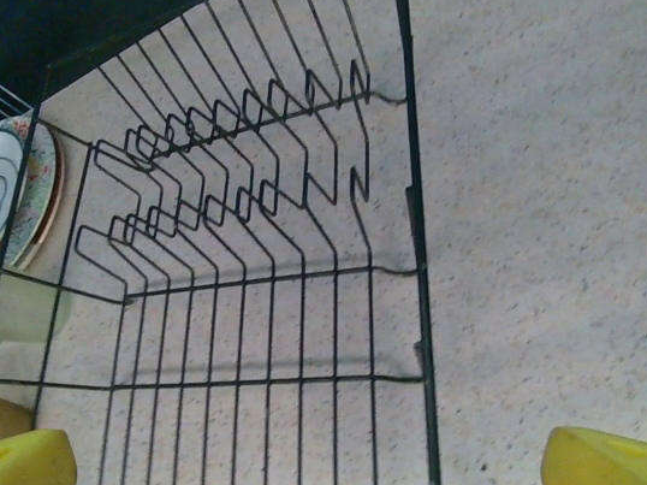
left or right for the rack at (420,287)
right
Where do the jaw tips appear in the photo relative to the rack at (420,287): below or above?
below
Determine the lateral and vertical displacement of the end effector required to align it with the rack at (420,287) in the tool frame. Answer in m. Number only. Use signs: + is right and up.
0.053, -0.026
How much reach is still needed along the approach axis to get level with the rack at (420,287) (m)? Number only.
0.123
